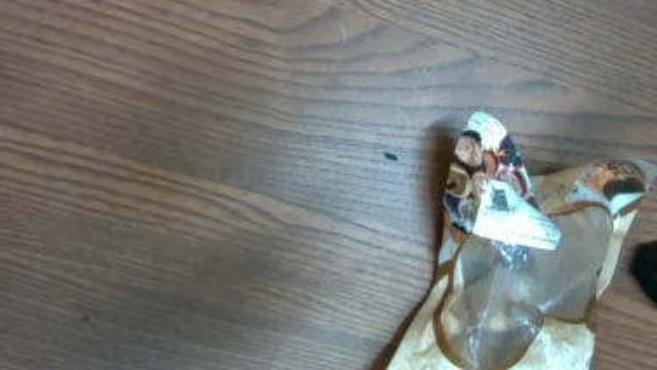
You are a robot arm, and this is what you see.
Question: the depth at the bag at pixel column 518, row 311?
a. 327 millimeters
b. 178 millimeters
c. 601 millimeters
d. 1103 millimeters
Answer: a

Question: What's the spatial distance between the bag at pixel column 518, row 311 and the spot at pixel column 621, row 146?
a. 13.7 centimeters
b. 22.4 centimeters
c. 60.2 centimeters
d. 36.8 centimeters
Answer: a

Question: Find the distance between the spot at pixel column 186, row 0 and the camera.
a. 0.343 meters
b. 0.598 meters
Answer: a

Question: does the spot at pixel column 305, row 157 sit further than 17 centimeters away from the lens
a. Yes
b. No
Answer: a

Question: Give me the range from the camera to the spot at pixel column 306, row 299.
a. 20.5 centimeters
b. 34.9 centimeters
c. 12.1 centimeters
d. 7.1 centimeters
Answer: b

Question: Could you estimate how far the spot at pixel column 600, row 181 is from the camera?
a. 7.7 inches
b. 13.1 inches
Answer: b

